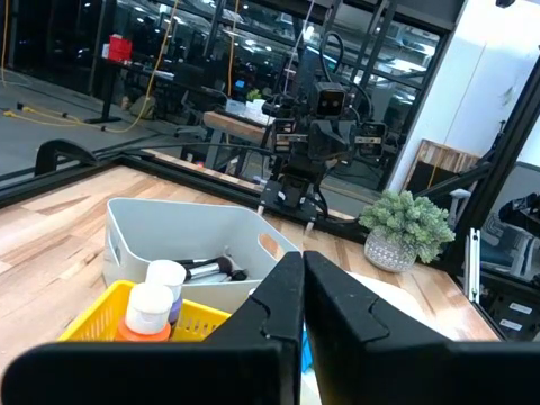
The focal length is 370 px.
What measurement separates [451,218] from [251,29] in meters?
4.119

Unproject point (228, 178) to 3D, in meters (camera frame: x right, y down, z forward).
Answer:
(-0.104, -0.061, 0.926)

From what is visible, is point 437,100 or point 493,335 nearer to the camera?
point 493,335

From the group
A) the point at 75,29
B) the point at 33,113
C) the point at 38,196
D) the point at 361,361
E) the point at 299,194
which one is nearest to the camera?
the point at 361,361

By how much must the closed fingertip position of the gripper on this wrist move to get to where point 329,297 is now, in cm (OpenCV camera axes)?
(0.1, 0.0, -3.4)

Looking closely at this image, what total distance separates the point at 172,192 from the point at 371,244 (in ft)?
1.284

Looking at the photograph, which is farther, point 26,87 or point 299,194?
point 26,87

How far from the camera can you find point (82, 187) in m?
0.605

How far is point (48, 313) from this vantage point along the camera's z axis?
327 mm

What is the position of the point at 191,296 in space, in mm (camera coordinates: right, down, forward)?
(-73, 88, 340)

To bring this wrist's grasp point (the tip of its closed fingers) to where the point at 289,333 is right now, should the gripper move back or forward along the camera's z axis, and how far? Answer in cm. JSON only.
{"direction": "back", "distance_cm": 5.0}

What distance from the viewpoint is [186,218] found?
46.2 cm

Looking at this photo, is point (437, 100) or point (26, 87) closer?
point (437, 100)

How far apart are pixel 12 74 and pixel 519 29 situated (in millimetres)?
6465

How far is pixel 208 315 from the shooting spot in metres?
0.308

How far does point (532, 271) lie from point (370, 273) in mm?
502

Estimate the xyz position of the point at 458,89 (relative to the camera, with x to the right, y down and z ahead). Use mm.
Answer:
(2295, -1377, 4399)

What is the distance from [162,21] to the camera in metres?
4.465

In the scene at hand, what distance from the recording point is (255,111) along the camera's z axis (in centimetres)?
230.7

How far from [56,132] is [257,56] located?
92.95 inches

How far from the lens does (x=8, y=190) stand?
1.598ft

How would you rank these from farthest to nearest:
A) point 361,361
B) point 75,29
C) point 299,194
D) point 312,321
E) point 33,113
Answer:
point 75,29 → point 33,113 → point 299,194 → point 312,321 → point 361,361

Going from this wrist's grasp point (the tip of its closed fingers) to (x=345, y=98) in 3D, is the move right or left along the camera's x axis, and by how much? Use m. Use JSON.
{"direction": "right", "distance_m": 0.111}

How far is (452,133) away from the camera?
4525 mm

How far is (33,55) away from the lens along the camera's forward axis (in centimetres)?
499.1

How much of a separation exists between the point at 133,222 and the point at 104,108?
16.216ft

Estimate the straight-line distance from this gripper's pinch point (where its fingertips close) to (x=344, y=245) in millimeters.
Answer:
634
